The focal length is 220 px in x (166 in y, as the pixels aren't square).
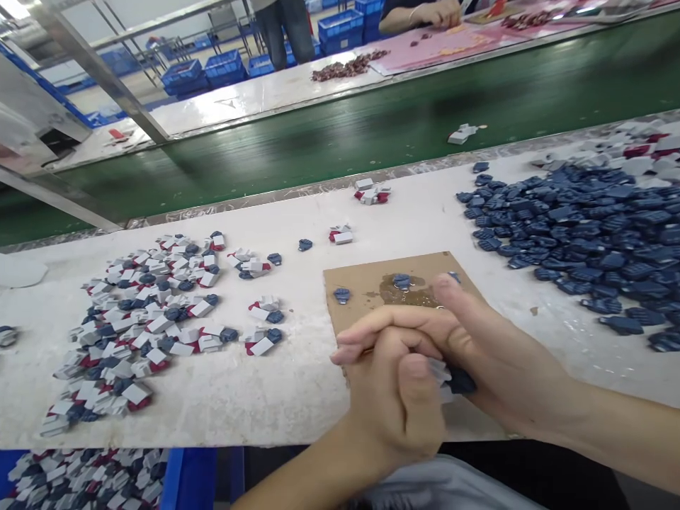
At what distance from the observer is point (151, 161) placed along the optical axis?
574 mm

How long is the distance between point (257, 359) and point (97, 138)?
3.889 ft

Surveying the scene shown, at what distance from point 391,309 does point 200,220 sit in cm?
38.1

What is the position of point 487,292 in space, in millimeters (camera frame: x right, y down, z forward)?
(153, 54, 276)

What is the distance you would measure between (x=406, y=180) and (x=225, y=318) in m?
0.384

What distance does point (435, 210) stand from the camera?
349mm

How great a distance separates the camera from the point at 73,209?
0.296 m

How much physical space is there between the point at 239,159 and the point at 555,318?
2.347 feet

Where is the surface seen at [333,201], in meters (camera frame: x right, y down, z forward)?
(-0.014, -0.116, 0.371)

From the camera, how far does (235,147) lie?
0.572 meters

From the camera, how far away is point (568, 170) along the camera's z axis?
1.188 feet

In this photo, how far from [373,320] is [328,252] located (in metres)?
0.184

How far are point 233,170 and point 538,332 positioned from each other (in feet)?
2.326

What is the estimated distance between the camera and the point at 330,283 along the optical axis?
28.4cm

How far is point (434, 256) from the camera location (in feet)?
0.991

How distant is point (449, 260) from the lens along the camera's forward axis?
29.7 cm

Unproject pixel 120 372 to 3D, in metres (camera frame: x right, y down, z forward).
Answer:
(-0.252, 0.181, 0.210)

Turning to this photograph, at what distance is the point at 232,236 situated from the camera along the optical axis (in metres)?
0.343
